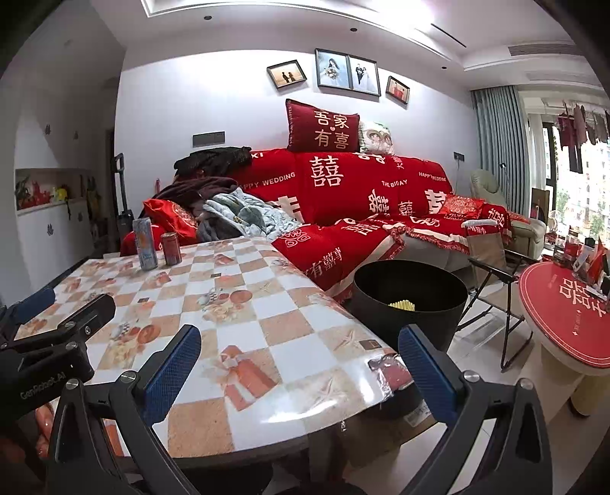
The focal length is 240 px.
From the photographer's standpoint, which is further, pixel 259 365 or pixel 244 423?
pixel 259 365

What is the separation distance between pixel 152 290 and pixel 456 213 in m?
2.088

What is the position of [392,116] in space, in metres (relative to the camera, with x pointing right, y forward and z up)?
(0.928, 1.859, 1.421)

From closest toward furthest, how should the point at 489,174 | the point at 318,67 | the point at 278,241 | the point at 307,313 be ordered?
the point at 307,313 < the point at 278,241 < the point at 318,67 < the point at 489,174

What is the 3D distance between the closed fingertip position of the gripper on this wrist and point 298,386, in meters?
0.121

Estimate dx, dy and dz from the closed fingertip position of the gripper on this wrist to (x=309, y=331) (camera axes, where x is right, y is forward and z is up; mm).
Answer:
(13, 168, -57)

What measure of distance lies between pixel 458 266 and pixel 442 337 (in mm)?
1444

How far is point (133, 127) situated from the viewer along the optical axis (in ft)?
4.263

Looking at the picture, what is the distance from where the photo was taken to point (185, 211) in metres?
1.053

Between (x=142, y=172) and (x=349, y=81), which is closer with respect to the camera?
(x=142, y=172)

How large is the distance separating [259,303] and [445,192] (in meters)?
2.296

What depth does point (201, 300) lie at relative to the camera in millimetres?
395

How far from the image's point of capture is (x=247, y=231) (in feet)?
3.247

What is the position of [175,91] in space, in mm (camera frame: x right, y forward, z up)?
(-977, 1311, 1349)

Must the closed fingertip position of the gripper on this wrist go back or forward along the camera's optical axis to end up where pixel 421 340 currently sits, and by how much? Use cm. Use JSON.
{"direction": "back", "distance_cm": 4.0}

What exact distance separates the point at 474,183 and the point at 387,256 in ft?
6.193

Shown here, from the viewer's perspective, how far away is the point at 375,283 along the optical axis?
0.461 meters

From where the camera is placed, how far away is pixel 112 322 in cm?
31.4

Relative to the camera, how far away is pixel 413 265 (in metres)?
0.451

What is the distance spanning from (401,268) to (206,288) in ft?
1.323

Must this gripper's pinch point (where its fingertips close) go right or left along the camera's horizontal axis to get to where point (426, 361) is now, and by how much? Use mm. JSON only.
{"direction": "right", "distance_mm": 51}

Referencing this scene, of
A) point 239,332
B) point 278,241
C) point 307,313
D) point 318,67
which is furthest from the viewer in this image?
point 318,67

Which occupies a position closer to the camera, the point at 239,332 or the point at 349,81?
the point at 239,332

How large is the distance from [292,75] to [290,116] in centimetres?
47.9

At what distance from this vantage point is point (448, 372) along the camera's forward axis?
0.066 m

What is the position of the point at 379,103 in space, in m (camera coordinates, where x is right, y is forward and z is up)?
(0.780, 1.785, 1.509)

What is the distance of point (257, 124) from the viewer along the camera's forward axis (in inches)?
62.88
